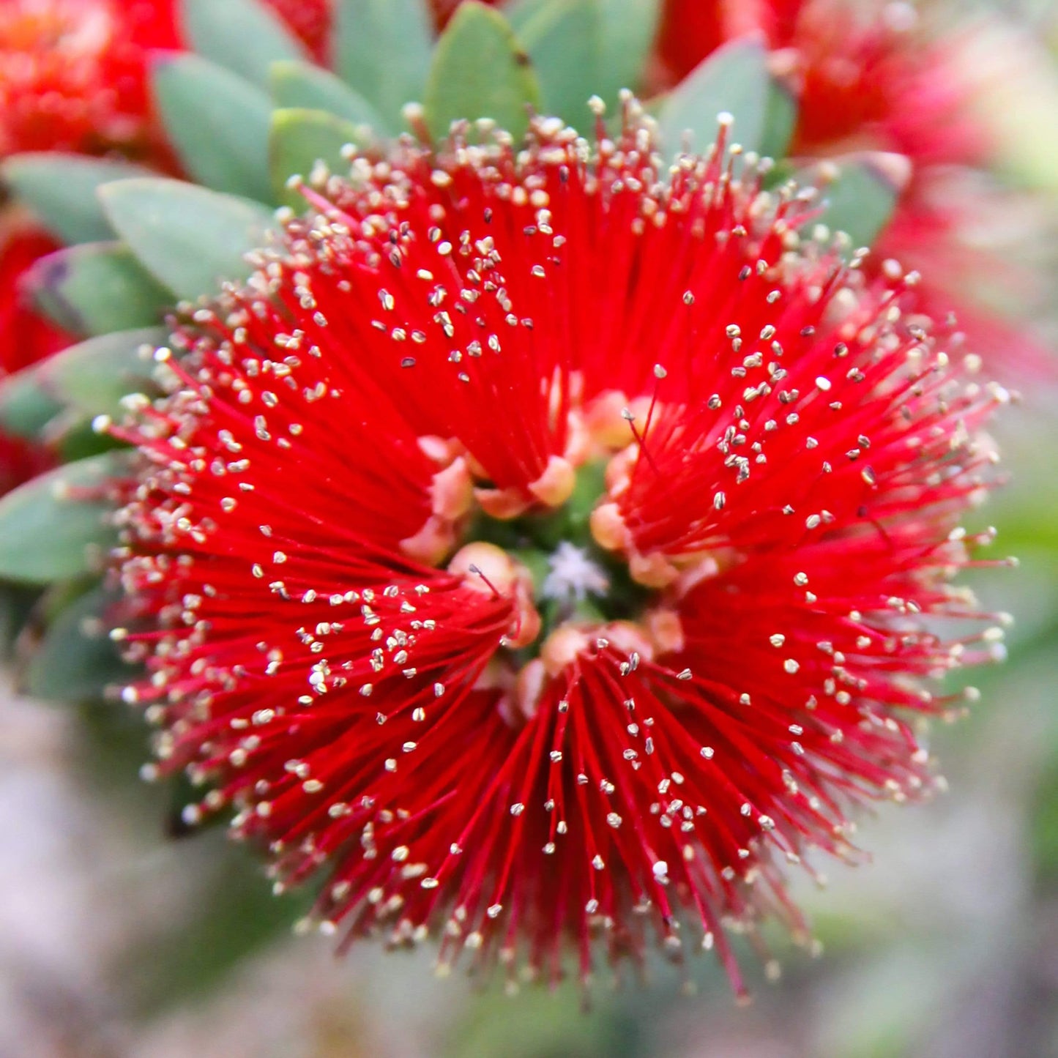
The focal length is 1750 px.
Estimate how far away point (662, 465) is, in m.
0.133
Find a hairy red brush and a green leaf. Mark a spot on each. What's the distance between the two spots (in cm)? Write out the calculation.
Hairy red brush: pixel (550, 548), depth ≈ 14.3 cm
Green leaf: pixel (187, 232), depth ≈ 13.9 cm
Gap in the image plane ≈ 3.8 cm
Depth gap = 14.3 − 13.9 = 0.4 cm
Distance = √(gap in the image plane² + depth gap²) = √(3.8² + 0.4²) = 3.8 cm
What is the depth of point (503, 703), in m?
0.138
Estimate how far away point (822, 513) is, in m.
0.130
